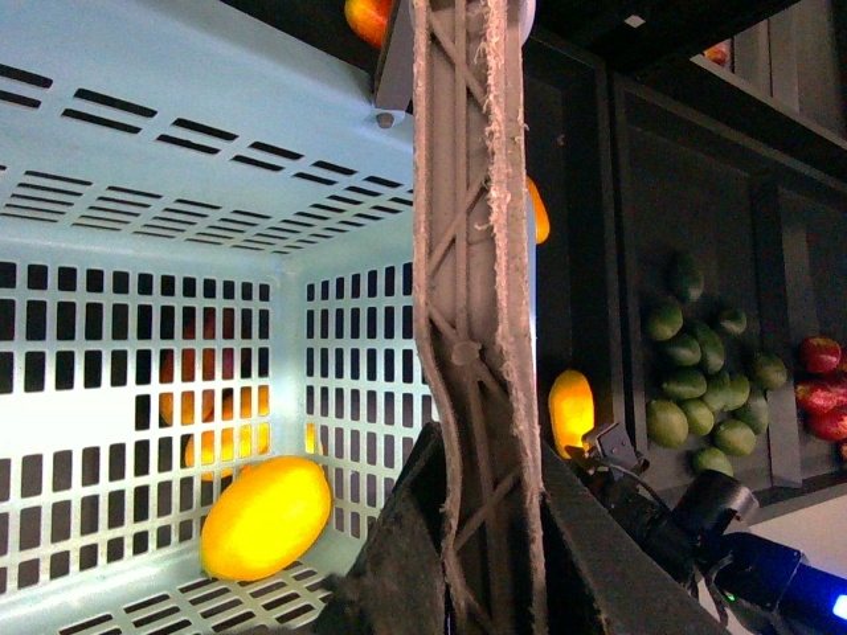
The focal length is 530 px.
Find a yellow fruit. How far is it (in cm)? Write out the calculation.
Position in the image: (269, 516)
Opposite edges: (230, 485), (299, 554)
Span in pixels = √((299 - 230)² + (554 - 485)²) = 98 px
Physical span ≈ 6.3 cm
Distance = focal length · physical span / span in pixels = 530 · 6.3 / 98 = 34.1 cm
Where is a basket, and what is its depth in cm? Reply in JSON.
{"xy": [207, 185], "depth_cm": 24.1}
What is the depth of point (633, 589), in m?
0.063
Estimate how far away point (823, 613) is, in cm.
31.2
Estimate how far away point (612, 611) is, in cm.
6.2
